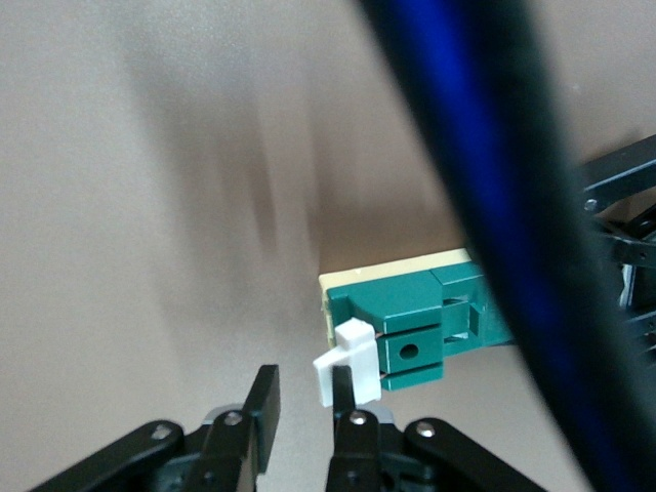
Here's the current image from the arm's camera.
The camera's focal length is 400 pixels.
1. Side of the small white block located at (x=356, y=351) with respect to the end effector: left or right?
Right, no doubt.
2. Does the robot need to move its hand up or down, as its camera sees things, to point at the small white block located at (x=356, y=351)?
The answer is up.
